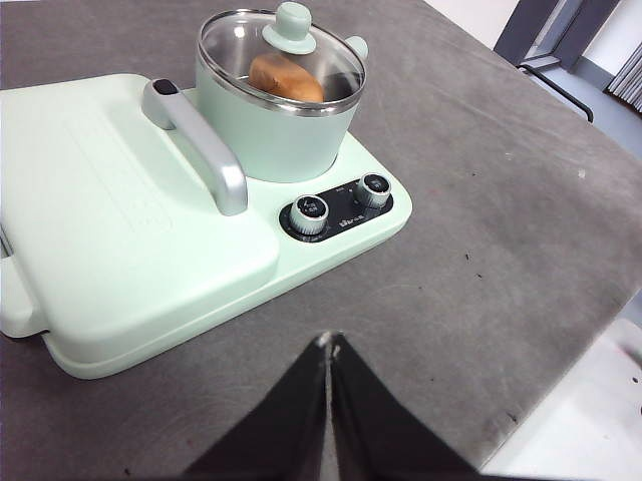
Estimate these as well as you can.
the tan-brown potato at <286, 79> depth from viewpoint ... 42 cm.
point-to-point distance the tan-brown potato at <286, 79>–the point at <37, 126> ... 21 cm.
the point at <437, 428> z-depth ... 39 cm.
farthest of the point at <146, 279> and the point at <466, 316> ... The point at <466, 316>.
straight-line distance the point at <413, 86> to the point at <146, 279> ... 60 cm.
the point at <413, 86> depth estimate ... 76 cm.
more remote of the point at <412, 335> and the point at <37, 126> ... The point at <412, 335>.
